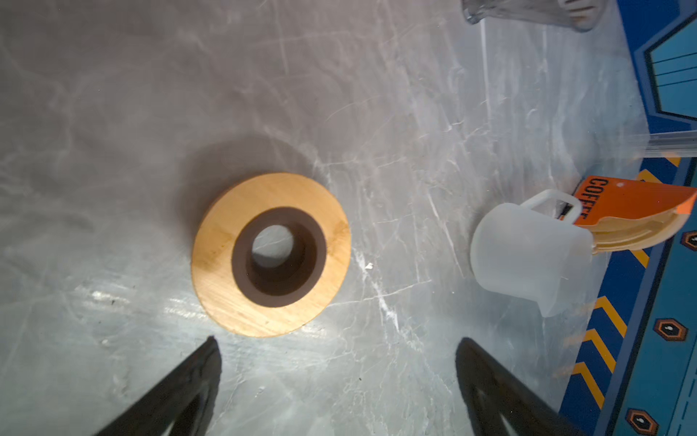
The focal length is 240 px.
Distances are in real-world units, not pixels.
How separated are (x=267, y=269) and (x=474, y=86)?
26.4 centimetres

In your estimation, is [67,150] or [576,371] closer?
[67,150]

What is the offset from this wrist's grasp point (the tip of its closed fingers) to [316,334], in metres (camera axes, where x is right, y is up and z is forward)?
(-0.019, -0.045, 0.112)

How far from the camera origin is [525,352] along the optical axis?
426 mm

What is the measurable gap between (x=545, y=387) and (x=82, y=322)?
72.7 centimetres

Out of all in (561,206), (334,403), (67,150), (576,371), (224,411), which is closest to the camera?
(67,150)

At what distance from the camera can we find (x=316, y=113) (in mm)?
177

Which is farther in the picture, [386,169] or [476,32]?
[476,32]

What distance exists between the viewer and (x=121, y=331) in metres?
0.140

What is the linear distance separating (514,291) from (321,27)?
299 mm

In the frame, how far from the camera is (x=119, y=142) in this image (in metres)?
0.127

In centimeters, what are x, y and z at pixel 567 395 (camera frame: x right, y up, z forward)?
(57.8, -43.0, 61.6)

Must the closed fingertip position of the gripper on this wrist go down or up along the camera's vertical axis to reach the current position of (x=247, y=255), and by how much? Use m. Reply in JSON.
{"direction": "up", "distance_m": 0.027}

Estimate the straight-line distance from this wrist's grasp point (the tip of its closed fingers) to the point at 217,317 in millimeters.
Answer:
84

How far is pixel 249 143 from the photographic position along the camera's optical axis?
6.23 inches

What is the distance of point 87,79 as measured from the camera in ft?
0.387

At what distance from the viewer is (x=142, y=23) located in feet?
0.409

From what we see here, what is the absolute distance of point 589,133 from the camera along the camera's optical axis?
41.7 centimetres

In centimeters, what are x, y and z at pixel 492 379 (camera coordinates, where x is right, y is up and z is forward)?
(4.6, -4.6, 7.3)

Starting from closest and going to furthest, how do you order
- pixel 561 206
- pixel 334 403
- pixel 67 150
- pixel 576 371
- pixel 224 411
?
1. pixel 67 150
2. pixel 224 411
3. pixel 334 403
4. pixel 561 206
5. pixel 576 371

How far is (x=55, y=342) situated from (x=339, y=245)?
161 mm

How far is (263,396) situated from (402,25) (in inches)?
11.82

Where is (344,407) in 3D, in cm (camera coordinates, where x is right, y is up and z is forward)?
(0.5, -17.4, 23.4)

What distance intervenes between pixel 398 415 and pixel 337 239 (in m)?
0.234

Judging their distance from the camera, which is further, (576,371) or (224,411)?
(576,371)

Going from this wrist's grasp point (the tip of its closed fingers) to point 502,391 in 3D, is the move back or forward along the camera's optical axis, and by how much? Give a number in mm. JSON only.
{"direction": "back", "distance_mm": 25}

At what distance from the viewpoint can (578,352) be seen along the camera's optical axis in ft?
2.058
